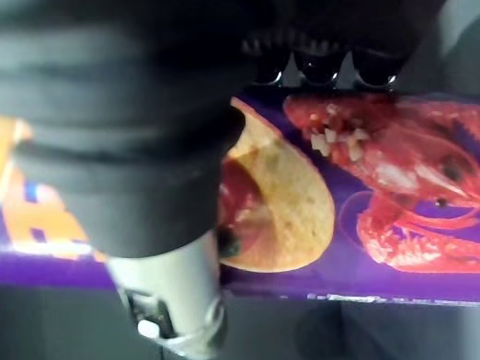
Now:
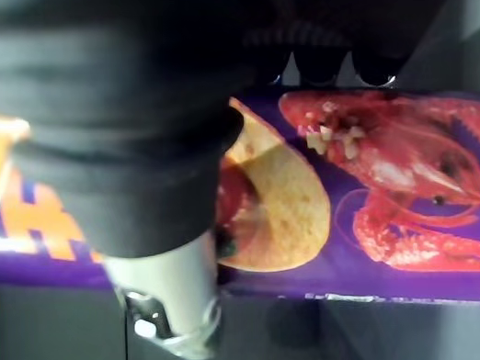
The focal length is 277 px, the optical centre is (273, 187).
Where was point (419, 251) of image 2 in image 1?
moved
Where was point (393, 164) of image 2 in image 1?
moved
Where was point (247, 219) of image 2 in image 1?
moved
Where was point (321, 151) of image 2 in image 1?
moved
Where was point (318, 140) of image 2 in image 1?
moved
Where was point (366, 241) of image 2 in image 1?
moved
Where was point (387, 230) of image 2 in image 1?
moved
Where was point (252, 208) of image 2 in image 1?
moved
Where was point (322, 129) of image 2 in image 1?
moved
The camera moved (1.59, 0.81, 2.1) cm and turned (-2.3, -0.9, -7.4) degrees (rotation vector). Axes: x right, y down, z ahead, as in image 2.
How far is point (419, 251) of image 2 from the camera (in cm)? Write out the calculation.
In image 1: it moved, so can't triangulate
Depth by eye: about 7.9 cm
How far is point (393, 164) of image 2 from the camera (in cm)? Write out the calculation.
In image 1: it moved, so can't triangulate
Depth by eye: about 7.8 cm
